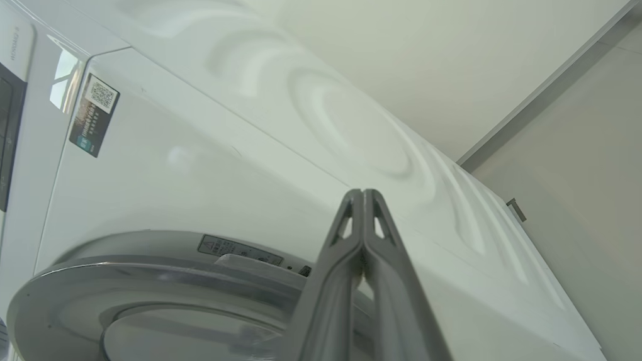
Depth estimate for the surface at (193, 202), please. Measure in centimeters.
24.2
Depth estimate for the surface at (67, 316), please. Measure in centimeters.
30.1
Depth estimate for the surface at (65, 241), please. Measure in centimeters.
27.8
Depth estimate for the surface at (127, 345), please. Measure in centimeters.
36.8
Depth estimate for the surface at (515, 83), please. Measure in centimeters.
70.6
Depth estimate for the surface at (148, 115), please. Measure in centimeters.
21.2
